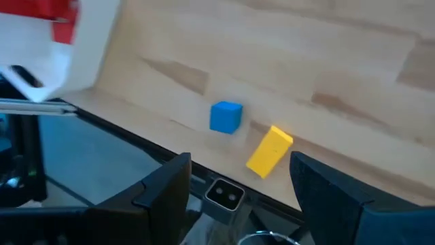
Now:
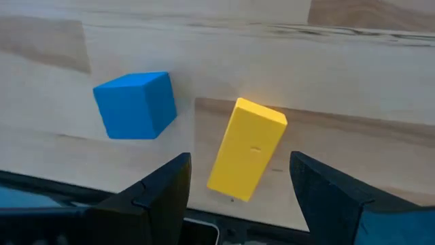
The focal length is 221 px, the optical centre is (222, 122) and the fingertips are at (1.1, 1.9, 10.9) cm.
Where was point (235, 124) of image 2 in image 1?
[268, 137]
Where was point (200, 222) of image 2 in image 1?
[236, 186]
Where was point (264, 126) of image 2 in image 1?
[282, 141]
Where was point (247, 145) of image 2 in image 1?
[272, 148]
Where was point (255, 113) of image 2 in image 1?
[279, 134]
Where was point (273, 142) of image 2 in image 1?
[284, 150]
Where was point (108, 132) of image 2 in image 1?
[211, 126]
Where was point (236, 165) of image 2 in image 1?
[263, 157]
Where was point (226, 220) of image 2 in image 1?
[248, 189]
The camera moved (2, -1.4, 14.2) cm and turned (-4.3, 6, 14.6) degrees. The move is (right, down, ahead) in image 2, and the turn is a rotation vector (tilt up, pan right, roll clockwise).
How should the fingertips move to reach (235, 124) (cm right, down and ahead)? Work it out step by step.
Match in image 1: (268, 137)
Lens distortion: small
Without the rotation = (268, 137) rotated by (4.3, -6, -14.6) degrees = (245, 111)
Shift in y = 111 - 124 = -13 px
Pixels from centre = 111 - 122 = -11 px
Depth = (focal length * move down - pixels from centre * move ahead) / shift = (221 * (-1.4) - (-11) * 14.2) / (-13) = (-309.4 - (-156.2)) / (-13) = -153.2 / (-13) = 11.8 cm
Right of the camera = (x - centre x) * depth / focal length = (235 - 222) * 11.8 / 221 = 0.7 cm
Down from the camera = (y - centre y) * depth / focal length = (124 - 122) * 11.8 / 221 = 0.1 cm
From the fingertips = (right, down, depth) - fingertips = (0.7, 0.1, 11.8) - (1.1, 1.9, 10.9) = (-0.4, -1.8, 0.9) cm
Between the fingers? maybe
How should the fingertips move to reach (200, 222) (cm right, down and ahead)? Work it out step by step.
Match in image 1: (236, 186)
Lens distortion: small
Without the rotation = (236, 186) rotated by (4.3, -6, -14.6) degrees = (226, 166)
Shift in y = 166 - 222 = -56 px
Pixels from centre = 166 - 122 = 44 px
Depth = (focal length * move down - pixels from centre * move ahead) / shift = (221 * (-1.4) - 44 * 14.2) / (-56) = (-309.4 - 624.8) / (-56) = -934.2 / (-56) = 16.7 cm
Right of the camera = (x - centre x) * depth / focal length = (200 - 222) * 16.7 / 221 = -1.7 cm
Down from the camera = (y - centre y) * depth / focal length = (222 - 122) * 16.7 / 221 = 7.6 cm
From the fingertips = (right, down, depth) - fingertips = (-1.7, 7.6, 16.7) - (1.1, 1.9, 10.9) = (-2.8, 5.7, 5.8) cm
Between the fingers? no
